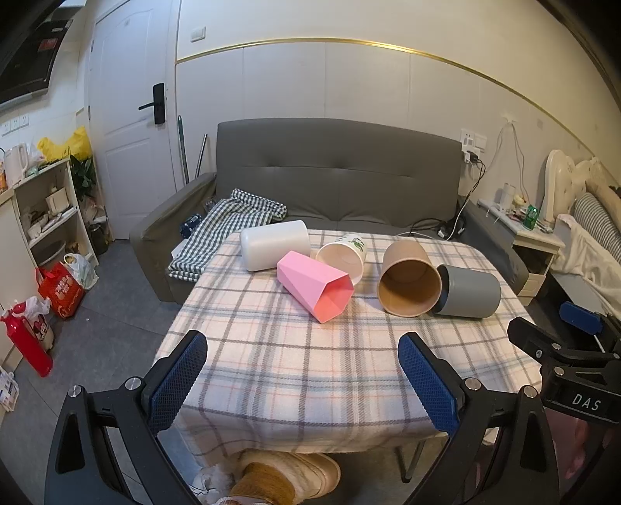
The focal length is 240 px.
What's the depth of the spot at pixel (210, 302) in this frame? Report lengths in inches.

12.4 in.

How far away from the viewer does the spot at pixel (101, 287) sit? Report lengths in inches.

41.8 in.

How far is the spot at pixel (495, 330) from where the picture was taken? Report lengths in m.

0.260 m.

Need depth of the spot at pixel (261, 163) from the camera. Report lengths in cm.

98.0 cm.

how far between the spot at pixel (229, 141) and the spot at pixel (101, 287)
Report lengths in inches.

44.2 in.

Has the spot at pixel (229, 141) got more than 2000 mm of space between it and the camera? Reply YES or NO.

NO.

